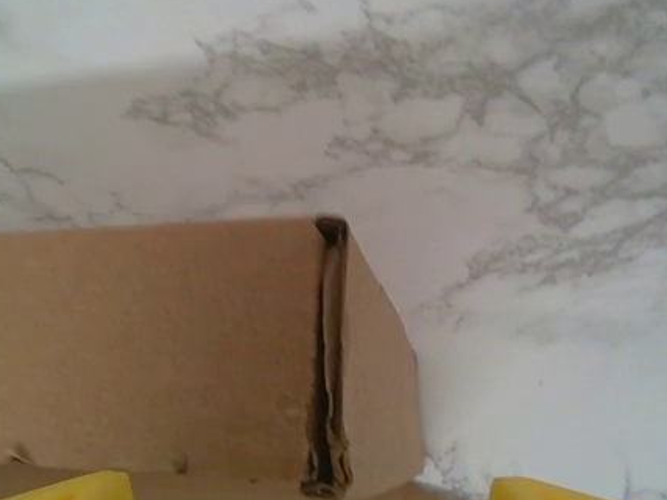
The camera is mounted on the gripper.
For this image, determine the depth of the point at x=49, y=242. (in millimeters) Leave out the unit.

122

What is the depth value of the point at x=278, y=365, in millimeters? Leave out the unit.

105

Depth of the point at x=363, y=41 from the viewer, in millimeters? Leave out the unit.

313

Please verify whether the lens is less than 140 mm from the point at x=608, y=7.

Nope.

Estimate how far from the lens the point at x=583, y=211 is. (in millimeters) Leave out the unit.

266

